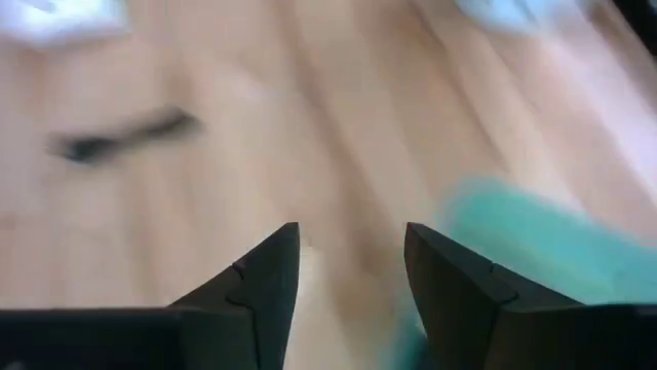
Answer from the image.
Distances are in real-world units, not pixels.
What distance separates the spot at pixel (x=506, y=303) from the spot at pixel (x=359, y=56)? Approx. 0.236 m.
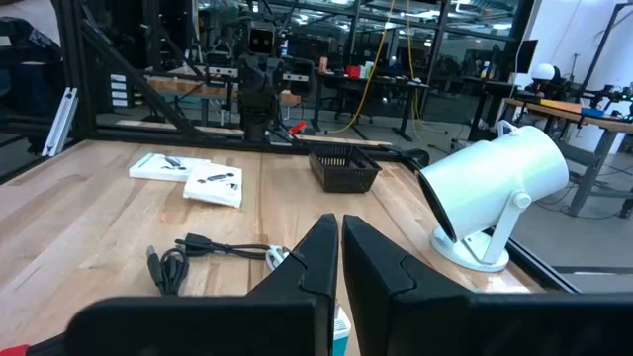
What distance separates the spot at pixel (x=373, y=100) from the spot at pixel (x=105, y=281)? Approx. 4.192 m.
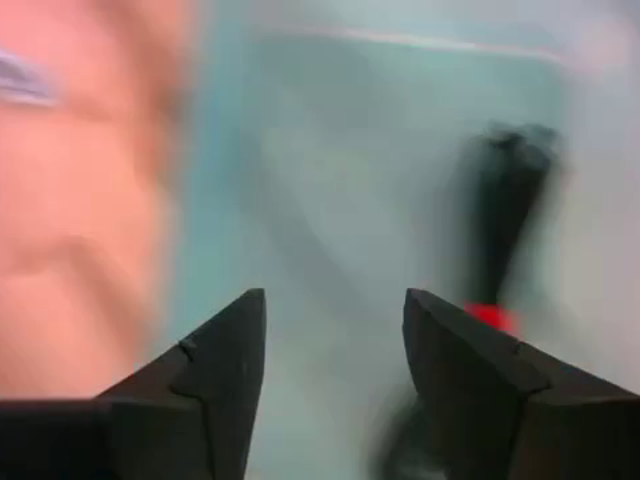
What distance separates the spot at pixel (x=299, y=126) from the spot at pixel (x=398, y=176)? Approx. 0.056 m.
